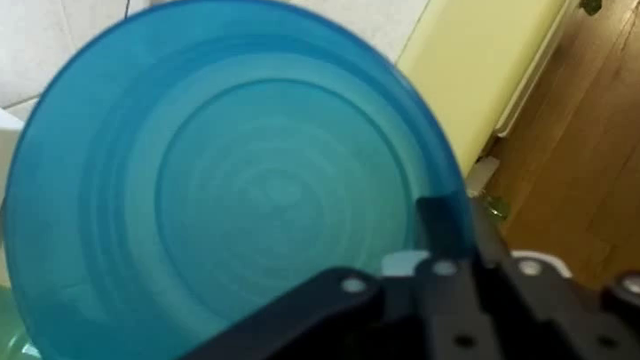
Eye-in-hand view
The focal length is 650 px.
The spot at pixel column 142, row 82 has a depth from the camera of 16.9 centimeters.
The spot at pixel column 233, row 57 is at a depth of 16.8 centimeters.
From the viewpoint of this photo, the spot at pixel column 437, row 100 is 30.7 centimeters away.
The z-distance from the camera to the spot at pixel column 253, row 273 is 19.0 centimeters.
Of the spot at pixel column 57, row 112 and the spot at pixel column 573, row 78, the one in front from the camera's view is the spot at pixel column 57, row 112.
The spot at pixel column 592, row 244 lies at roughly 115.9 centimeters from the camera.
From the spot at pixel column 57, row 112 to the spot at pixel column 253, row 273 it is 6.9 centimeters.
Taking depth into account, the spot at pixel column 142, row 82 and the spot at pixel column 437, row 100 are 17.2 centimeters apart.
